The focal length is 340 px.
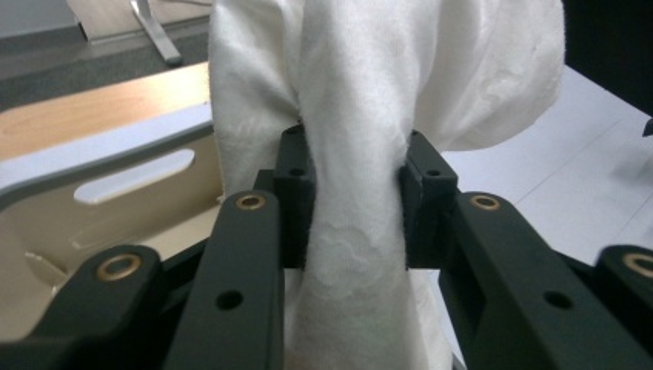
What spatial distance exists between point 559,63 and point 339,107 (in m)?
0.12

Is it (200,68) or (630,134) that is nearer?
(200,68)

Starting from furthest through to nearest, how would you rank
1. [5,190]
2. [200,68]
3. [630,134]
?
[630,134] > [200,68] > [5,190]

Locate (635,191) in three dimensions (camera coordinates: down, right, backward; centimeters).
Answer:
(0.9, 39.6, -42.5)

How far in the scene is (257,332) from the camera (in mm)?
48

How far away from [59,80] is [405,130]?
157.3 centimetres

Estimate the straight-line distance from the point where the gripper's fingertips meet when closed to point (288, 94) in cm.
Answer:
2.9

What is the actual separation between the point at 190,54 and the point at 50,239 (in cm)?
143.7

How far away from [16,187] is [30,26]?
153.3 cm

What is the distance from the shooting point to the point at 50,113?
1.213 feet

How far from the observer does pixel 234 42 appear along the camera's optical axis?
9.7cm

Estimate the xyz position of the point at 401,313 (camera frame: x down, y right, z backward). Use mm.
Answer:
(35, 20, -90)

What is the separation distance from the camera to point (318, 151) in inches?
3.50

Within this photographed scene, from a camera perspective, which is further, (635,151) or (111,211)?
(635,151)

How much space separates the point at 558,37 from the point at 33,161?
406 mm

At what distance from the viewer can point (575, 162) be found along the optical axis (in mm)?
440

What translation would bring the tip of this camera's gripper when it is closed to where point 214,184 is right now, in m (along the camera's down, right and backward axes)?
(0.004, -0.104, -0.189)

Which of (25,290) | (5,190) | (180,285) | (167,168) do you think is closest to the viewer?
(180,285)

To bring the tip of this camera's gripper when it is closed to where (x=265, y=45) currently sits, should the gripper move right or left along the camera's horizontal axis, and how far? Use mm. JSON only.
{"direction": "left", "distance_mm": 23}

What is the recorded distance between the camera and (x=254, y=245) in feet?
0.21

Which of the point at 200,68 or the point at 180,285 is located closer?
the point at 180,285

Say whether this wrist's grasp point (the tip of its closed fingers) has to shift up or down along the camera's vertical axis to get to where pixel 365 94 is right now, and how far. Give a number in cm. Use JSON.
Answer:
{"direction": "up", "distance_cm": 1.8}

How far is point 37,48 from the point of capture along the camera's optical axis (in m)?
1.30

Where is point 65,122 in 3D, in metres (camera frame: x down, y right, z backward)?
(-0.069, -0.288, -0.365)

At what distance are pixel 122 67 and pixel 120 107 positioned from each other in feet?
3.86

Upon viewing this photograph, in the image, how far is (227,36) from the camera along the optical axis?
0.10 metres

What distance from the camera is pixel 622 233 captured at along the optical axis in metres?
0.38
